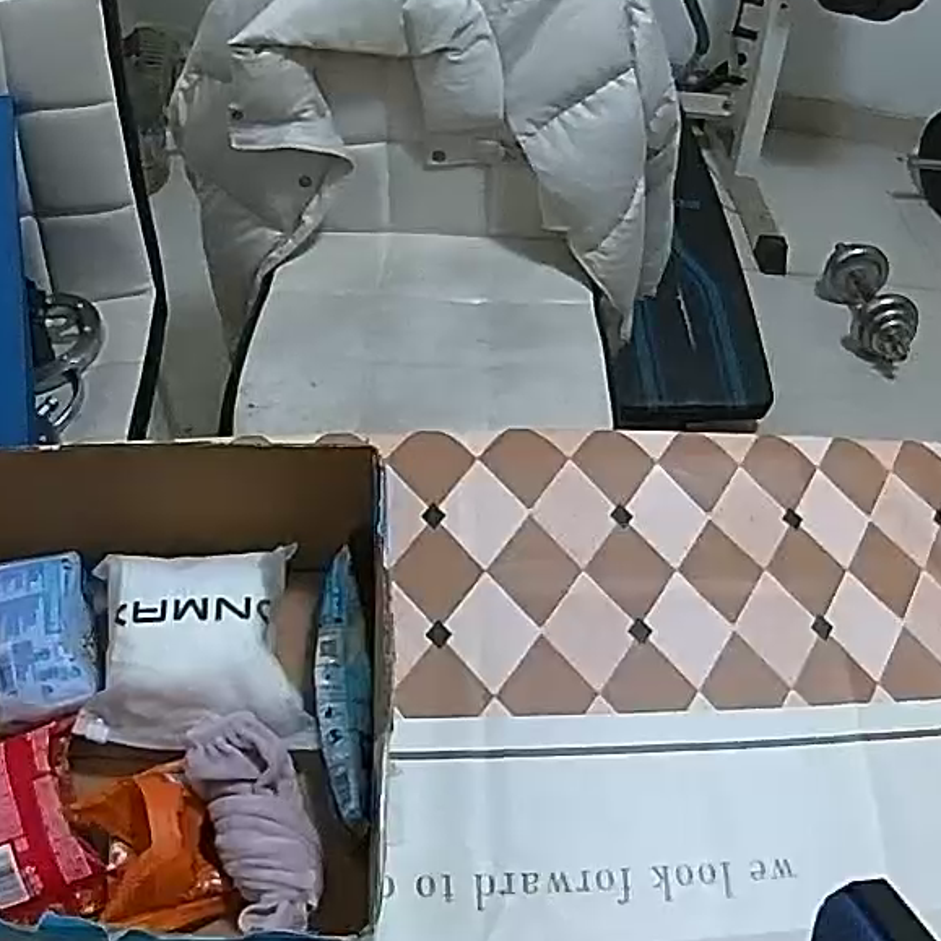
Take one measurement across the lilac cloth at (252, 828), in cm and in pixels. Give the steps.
Actual span: about 4.8 cm
Edge pixels: (213, 842), (308, 809)
Span in the image = sqrt((308 - 213)^2 + (842 - 809)^2) = 101 px
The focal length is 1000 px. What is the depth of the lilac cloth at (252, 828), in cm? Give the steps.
Depth = focal length * actual span / span in the image = 1000 * 4.8 / 101 = 47.5 cm
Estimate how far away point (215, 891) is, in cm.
45.8
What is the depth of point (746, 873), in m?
0.49
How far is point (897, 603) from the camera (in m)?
0.58
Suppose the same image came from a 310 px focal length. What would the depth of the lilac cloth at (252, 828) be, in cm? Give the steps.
Depth = focal length * actual span / span in the image = 310 * 4.8 / 101 = 14.7 cm
